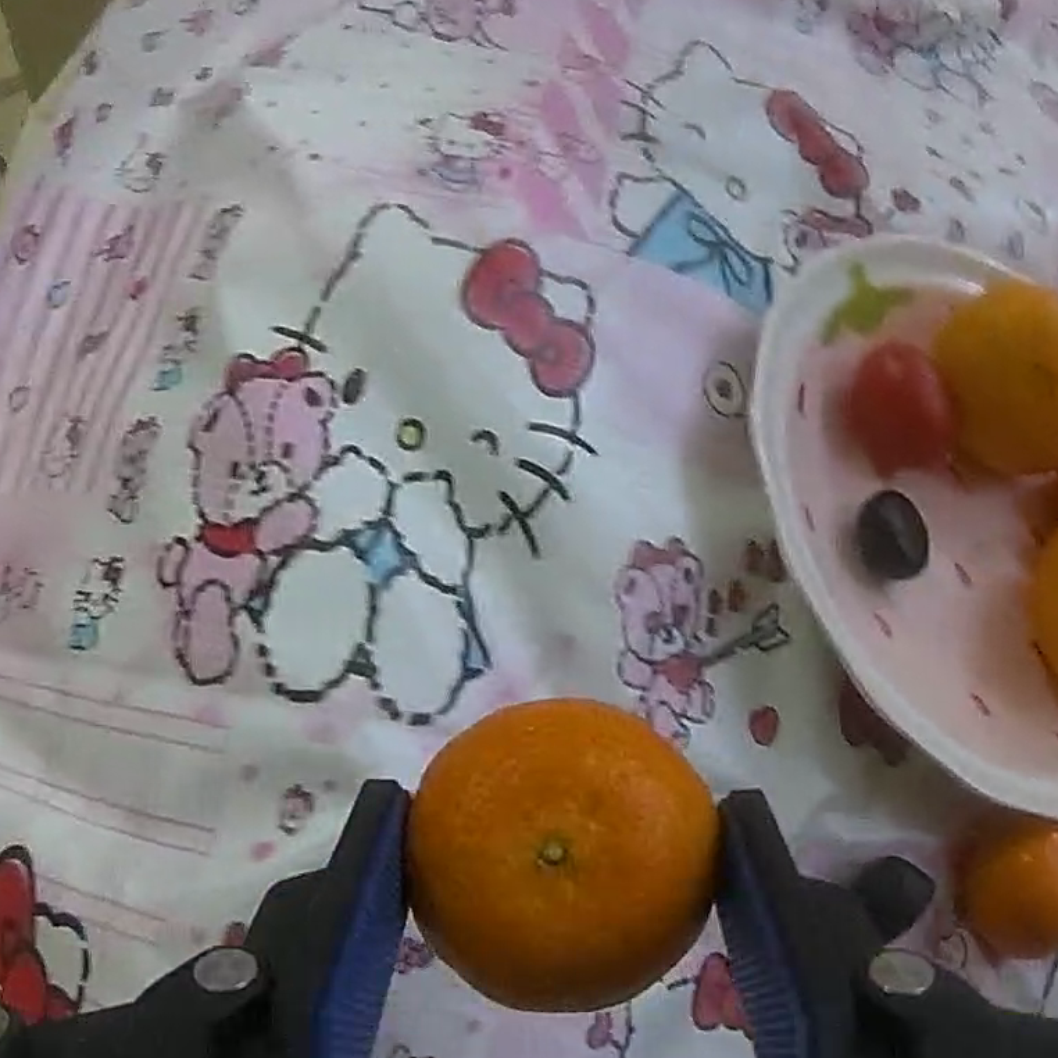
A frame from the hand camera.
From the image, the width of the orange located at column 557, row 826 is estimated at 4.0 centimetres.
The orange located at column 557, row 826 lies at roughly 10.3 centimetres from the camera.
